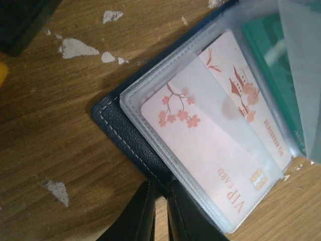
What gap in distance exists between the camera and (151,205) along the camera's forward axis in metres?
0.079

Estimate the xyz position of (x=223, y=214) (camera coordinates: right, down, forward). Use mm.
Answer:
(35, 50, 108)

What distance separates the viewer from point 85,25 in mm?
75

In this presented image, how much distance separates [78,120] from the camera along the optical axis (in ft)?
0.264

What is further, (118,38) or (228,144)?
(228,144)

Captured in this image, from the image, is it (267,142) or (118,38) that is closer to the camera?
(118,38)

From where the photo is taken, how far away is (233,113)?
0.102 metres

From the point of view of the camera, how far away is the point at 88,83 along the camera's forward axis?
0.079 meters

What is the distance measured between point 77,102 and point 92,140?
0.017 metres

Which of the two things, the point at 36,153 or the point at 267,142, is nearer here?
the point at 36,153

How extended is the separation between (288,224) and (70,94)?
173 millimetres

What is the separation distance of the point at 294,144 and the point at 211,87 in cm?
7.3

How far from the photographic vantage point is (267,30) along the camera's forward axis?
87mm

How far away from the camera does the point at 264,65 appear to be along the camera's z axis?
10.2 centimetres

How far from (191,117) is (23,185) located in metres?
0.076

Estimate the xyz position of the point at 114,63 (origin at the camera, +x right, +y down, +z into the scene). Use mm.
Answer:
(-19, -24, 81)

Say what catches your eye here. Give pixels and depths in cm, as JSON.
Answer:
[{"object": "teal card", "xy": [271, 55], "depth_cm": 9.4}, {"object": "pink card", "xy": [210, 166], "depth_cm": 10.1}, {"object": "card holder", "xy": [113, 123], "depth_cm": 8.4}]

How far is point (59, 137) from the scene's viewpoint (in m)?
0.079
